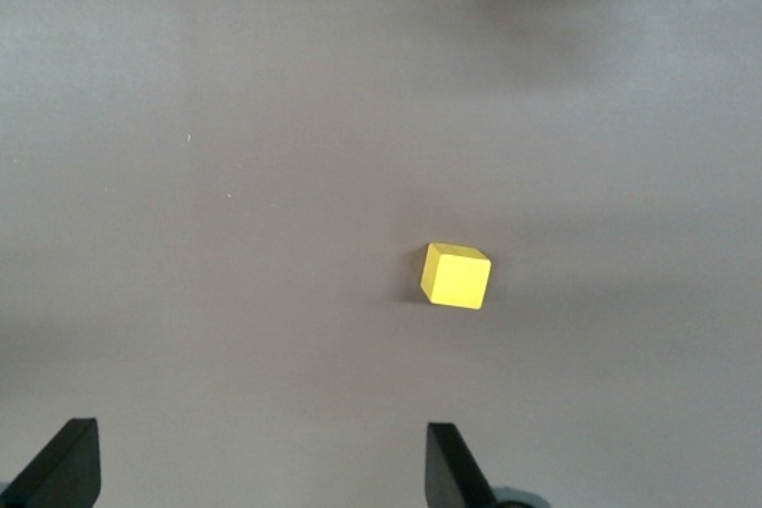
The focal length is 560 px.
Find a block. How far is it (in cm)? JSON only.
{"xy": [455, 277], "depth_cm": 51.1}
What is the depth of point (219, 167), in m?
0.54
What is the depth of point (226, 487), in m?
0.62
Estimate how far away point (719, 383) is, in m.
0.59
